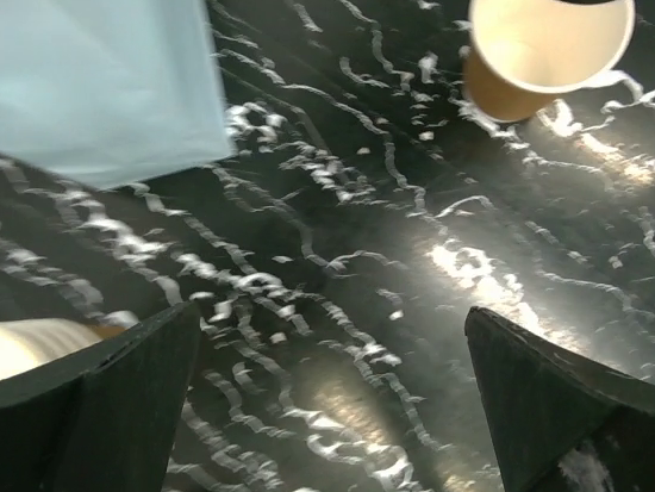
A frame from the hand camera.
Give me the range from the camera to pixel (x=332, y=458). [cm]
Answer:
Estimated at 34.1 cm.
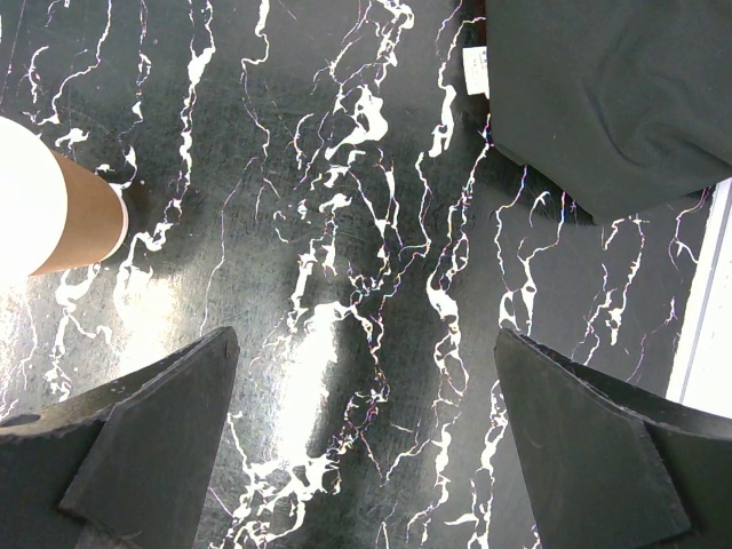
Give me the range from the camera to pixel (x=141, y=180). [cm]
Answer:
Estimated at 31.4 cm.
